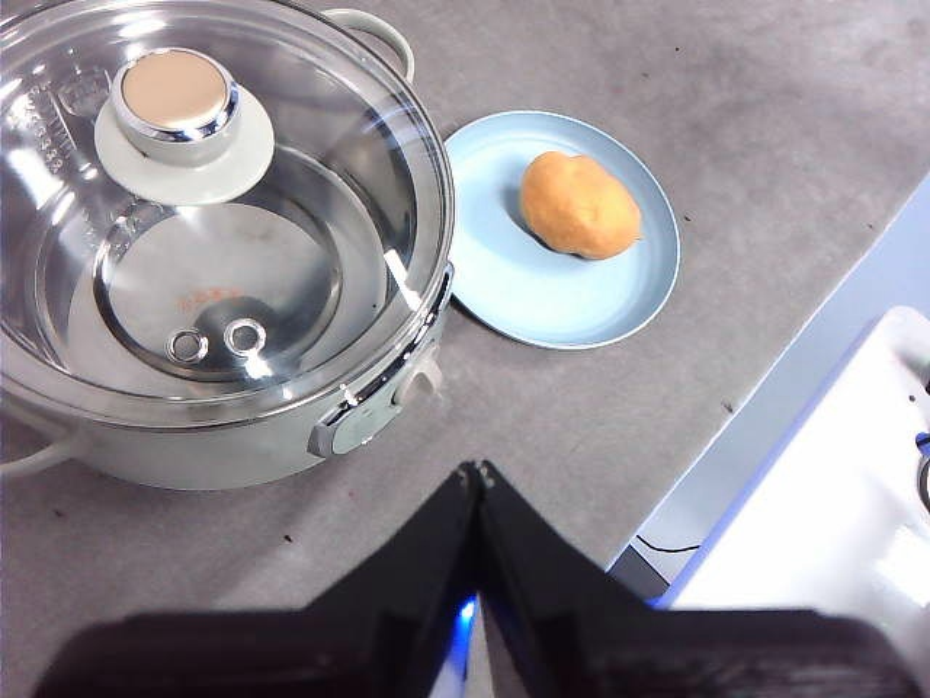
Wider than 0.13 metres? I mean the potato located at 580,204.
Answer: No.
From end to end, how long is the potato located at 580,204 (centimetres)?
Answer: About 9.4 centimetres, I think.
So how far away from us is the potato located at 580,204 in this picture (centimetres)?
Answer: Roughly 46.0 centimetres from the viewpoint.
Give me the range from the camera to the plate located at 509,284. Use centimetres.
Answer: It's roughly 48.2 centimetres from the lens.
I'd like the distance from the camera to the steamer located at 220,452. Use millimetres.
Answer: It's about 299 millimetres away.
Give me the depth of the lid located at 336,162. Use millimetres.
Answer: It's roughly 409 millimetres from the lens.
